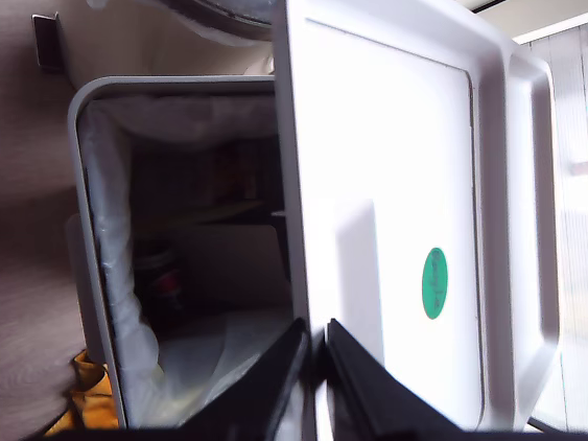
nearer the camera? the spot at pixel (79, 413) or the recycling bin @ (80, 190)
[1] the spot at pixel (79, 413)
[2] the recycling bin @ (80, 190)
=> [2]
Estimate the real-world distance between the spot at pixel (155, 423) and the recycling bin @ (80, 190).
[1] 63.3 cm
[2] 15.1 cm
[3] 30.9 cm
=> [2]
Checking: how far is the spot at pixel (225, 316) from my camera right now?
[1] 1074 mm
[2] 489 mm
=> [2]
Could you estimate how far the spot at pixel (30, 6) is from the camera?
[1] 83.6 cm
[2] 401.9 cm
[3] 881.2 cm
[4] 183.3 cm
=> [1]
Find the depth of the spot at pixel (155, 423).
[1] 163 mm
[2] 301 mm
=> [2]
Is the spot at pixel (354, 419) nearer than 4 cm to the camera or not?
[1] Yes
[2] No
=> [2]
